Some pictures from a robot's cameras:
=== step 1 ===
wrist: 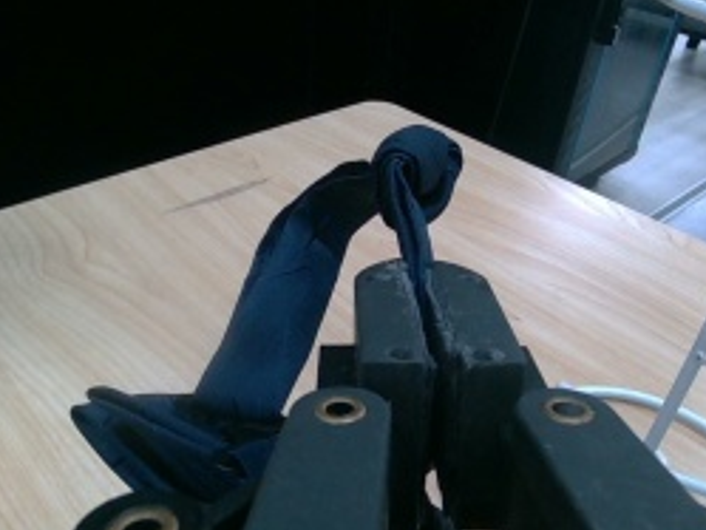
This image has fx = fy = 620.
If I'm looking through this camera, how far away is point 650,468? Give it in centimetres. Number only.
6
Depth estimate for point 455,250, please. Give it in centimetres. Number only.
42
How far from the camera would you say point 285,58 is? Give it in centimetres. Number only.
134
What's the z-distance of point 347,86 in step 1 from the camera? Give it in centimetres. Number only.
152
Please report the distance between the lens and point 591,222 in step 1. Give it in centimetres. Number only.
46
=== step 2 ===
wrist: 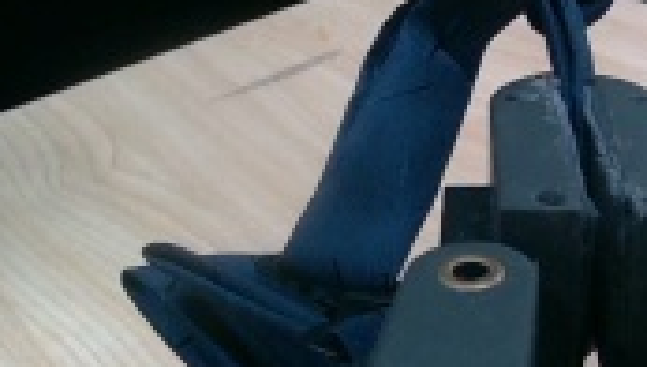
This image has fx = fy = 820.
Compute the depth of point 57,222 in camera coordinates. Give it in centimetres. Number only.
41
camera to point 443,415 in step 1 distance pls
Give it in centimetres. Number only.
8
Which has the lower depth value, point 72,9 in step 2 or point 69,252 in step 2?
point 69,252 in step 2
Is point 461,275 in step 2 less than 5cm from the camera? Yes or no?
no
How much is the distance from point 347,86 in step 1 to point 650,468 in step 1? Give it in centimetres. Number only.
153
